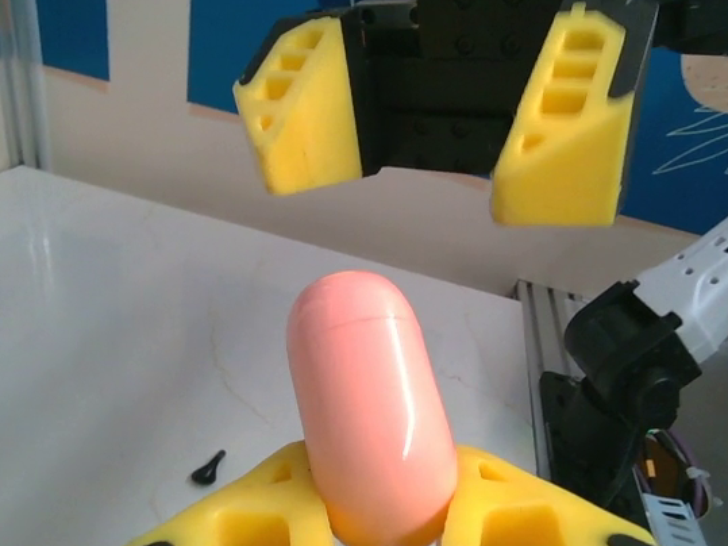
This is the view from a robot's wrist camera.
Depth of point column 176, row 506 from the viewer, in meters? About 0.343 m.
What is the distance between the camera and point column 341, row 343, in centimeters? About 7.4 cm.
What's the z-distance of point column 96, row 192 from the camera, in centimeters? About 71.7 cm.
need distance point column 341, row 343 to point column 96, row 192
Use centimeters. About 74.3 cm.
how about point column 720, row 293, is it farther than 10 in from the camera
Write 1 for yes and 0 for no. 1
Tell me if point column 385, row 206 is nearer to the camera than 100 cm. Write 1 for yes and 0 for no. 1
